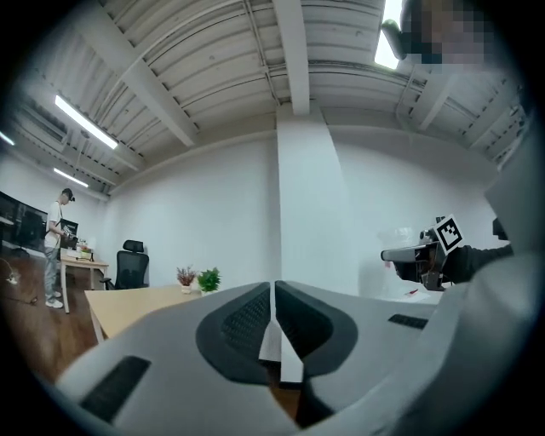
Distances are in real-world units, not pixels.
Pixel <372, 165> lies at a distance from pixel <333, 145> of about 0.62 metres.
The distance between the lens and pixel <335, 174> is 1.34 metres.
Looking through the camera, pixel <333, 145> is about 1.44 metres away.
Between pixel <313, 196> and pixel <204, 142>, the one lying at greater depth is pixel <204, 142>.
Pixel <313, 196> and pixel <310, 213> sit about 0.19 metres from each other.
